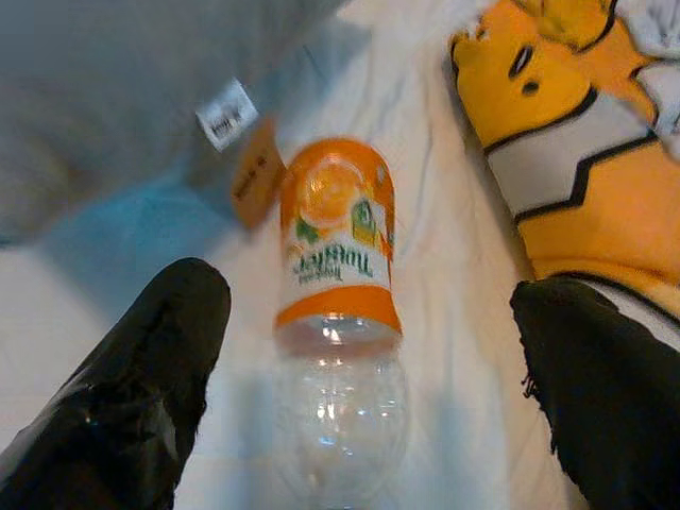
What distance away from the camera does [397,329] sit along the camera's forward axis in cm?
20.8

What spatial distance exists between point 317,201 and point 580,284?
0.14 m

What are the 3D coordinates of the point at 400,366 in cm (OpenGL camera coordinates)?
(2.8, -5.5, -20.4)

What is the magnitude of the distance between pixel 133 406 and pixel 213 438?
129mm

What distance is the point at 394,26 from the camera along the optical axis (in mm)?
321

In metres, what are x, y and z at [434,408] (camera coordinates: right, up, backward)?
(0.043, -0.073, -0.199)

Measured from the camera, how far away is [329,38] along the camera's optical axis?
0.30 m

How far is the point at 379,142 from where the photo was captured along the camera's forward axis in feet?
0.88

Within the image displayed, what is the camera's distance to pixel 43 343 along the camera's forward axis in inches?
6.96

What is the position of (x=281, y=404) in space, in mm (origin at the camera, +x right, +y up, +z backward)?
(-26, -66, -185)

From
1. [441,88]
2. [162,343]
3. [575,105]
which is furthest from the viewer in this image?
[441,88]

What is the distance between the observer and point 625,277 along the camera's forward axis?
0.18m

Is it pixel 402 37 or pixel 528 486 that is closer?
pixel 528 486

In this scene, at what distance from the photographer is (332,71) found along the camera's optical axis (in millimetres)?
286

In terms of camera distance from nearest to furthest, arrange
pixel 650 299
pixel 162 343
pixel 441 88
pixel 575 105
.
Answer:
1. pixel 162 343
2. pixel 650 299
3. pixel 575 105
4. pixel 441 88

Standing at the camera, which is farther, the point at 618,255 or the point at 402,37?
the point at 402,37

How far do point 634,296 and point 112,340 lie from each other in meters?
0.19

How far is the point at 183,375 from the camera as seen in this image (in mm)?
72

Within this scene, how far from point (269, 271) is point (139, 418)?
0.15 m

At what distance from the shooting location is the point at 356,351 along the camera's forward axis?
0.20 meters

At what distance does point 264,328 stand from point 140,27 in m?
0.13

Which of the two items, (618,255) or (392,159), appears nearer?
(618,255)

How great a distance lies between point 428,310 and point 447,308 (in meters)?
0.01
